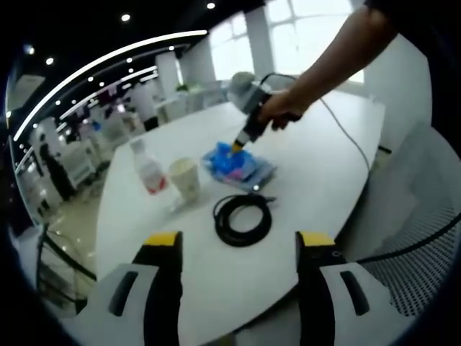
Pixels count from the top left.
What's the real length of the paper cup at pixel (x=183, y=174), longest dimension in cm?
approx. 8.9 centimeters
